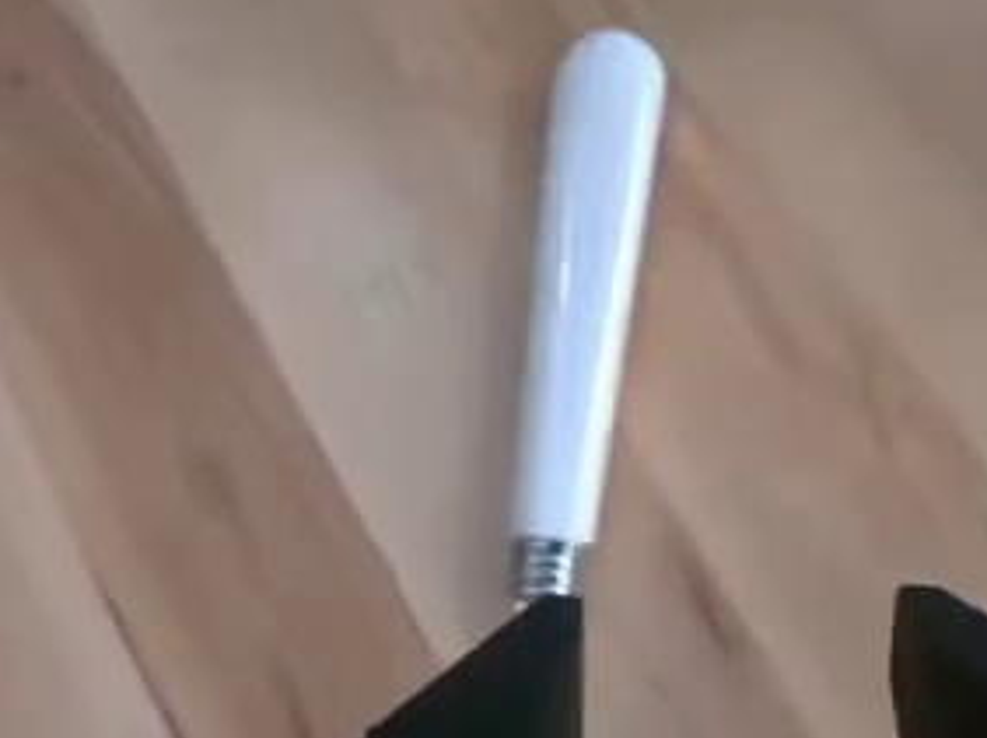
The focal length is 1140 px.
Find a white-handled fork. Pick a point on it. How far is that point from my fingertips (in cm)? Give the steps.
Where the fingertips would meet: at (743, 640), depth ≈ 10.9 cm
White-handled fork: at (575, 306), depth ≈ 18.4 cm
Forward = object depth - fingertip depth = 18.4 - 10.9 = 7.5 cm
Right of the fingertips ≈ -2.0 cm
Down from the fingertips ≈ -4.1 cm
Total distance = √(forward² + right² + down²) = √(7.5² + (-2.0)² + (-4.1)²) = 8.8 cm
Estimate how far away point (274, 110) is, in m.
0.201
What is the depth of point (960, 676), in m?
0.085
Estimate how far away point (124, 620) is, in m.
0.187
